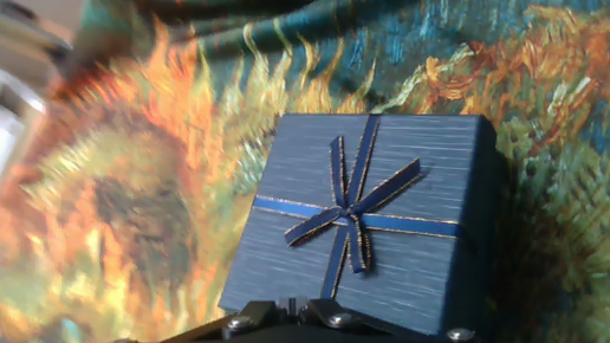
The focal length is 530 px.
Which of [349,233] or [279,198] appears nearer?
[349,233]

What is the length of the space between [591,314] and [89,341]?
470 mm

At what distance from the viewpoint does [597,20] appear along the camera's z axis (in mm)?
368

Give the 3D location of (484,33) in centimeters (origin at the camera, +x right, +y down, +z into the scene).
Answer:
(13.7, -10.6, 41.0)

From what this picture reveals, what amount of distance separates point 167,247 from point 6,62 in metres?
1.250

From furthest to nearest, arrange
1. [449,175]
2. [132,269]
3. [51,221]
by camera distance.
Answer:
[51,221], [132,269], [449,175]

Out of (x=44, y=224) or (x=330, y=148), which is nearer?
(x=330, y=148)

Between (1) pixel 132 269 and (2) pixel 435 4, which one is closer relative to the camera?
(2) pixel 435 4

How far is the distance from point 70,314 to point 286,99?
13.28 inches

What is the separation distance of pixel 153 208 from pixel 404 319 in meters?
0.344

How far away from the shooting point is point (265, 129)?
0.507 m

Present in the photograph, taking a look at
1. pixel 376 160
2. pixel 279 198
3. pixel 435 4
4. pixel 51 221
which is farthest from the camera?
pixel 51 221

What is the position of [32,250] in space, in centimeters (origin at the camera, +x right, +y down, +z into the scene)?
(-32.9, 9.5, 64.7)

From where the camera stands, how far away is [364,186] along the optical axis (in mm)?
344

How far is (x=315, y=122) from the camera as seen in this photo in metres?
0.385

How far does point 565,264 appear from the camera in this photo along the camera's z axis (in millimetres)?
348

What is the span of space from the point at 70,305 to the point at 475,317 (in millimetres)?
444

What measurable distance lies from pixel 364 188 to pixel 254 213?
0.084 metres

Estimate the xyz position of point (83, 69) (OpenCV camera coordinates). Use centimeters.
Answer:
(-25.9, -11.9, 62.1)

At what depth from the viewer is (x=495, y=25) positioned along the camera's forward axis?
15.99 inches

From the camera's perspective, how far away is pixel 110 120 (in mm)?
631

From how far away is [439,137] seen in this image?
333 mm

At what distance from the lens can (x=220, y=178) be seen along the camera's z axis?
0.525m
